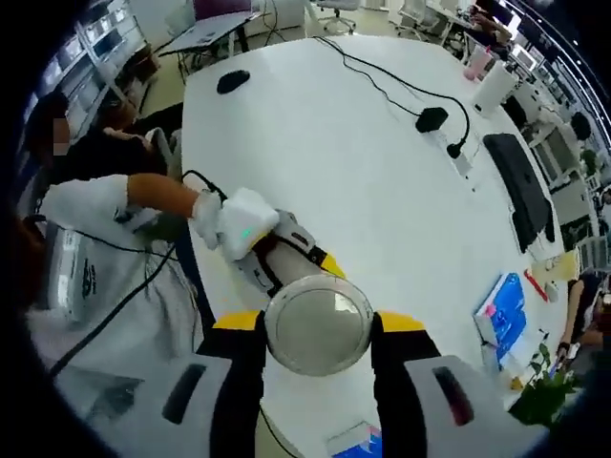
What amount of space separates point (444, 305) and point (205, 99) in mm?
744

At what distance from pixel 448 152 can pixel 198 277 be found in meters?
0.691

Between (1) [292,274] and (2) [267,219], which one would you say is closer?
(2) [267,219]

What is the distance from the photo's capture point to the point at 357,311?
0.092 meters

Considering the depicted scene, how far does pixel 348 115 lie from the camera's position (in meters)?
0.398

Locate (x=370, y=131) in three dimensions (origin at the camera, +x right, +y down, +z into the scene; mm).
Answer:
(115, -192, 389)

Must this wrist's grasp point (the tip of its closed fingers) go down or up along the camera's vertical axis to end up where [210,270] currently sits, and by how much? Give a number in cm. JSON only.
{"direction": "down", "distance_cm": 3.1}

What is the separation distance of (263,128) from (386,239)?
32.8cm

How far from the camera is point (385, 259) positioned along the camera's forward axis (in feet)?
1.062

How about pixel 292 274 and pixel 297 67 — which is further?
pixel 297 67

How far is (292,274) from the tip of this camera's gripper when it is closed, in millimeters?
195

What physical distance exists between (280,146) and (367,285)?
0.991 ft

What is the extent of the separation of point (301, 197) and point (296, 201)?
0.012 m

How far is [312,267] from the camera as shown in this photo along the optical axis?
0.316m

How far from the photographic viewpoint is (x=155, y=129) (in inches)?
21.02

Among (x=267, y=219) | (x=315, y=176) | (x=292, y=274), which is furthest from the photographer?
(x=315, y=176)

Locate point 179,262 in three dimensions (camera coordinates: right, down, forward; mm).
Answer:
(-369, 111, 437)

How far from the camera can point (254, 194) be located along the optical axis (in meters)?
0.232

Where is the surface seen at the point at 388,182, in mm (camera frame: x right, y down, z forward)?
(134, -73, 359)

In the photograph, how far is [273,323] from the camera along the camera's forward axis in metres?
0.089

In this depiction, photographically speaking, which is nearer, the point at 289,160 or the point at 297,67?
the point at 289,160

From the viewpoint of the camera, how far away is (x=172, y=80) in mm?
1519

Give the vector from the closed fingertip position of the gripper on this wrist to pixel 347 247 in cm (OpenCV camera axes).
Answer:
(4.0, -1.2, 19.9)

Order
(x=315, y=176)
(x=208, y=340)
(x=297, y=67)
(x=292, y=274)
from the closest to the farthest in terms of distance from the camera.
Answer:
1. (x=208, y=340)
2. (x=292, y=274)
3. (x=315, y=176)
4. (x=297, y=67)

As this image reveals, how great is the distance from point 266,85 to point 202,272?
1.520 ft

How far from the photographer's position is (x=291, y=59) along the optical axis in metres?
0.459

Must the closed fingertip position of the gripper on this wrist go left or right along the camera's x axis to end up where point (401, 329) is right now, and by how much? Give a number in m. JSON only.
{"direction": "right", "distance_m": 0.030}
